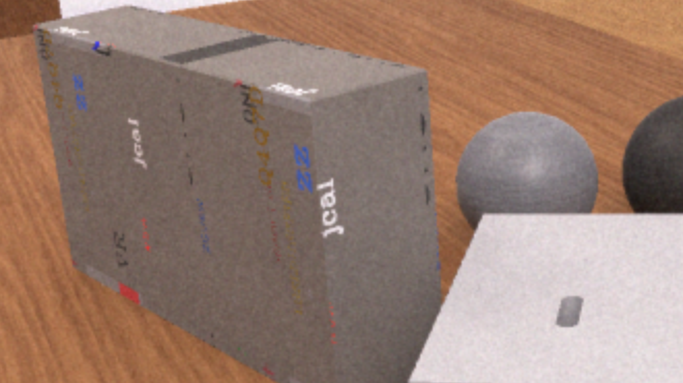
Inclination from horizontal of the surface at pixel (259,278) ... 90 deg
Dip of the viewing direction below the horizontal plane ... 18 deg
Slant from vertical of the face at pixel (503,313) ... 90 deg
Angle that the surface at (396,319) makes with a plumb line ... 0 deg
